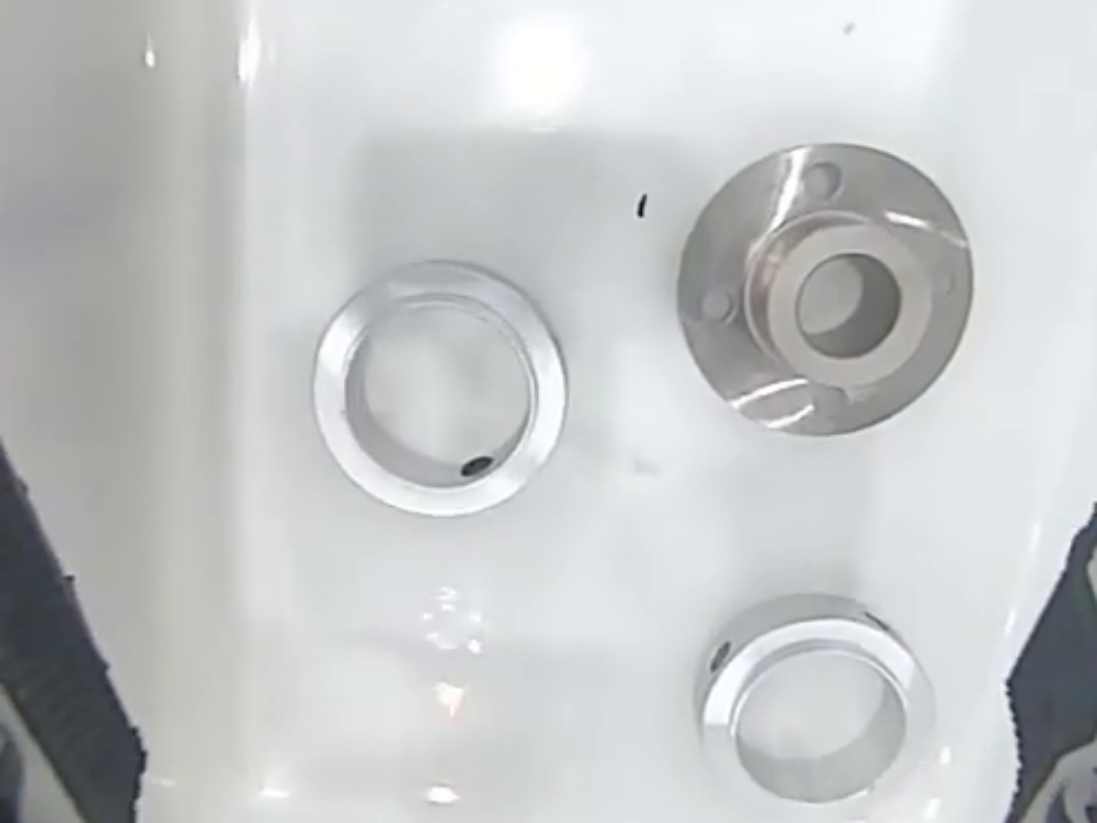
I want to know how far the flanged hub located at <824, 323> is from the small collar located at <813, 696>. A rough figure will do.
Roughly 9 cm.
Need to know the nearer one: the flanged hub located at <824, 323> or the small collar located at <813, 696>.
The flanged hub.
What gripper opening do I need for the flanged hub located at <824, 323>? A rough figure will do.
Roughly 5 cm.
What does the small collar located at <813, 696> measure across? A rough figure will do.
Roughly 5 cm.
